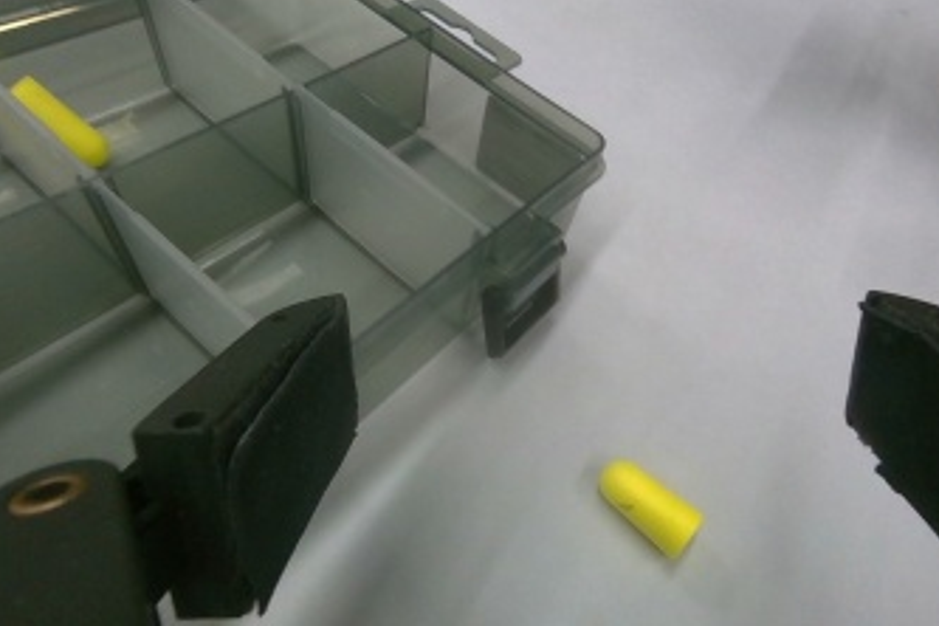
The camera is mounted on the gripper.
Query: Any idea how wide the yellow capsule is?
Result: 1.2 centimeters
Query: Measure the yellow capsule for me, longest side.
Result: 2.5 centimeters
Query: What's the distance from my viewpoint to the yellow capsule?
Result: 13.9 centimeters
